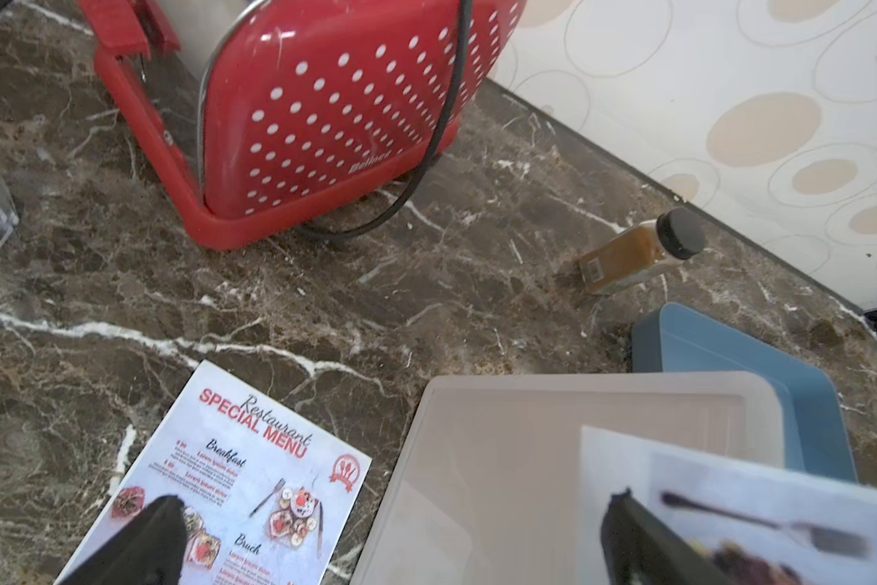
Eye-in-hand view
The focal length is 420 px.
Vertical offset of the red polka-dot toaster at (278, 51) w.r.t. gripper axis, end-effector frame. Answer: About 9.0cm up.
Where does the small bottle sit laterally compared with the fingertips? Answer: Roughly 23.6cm to the right for the small bottle.
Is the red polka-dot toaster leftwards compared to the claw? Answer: yes
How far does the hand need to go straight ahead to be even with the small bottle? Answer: 28.4cm ahead.
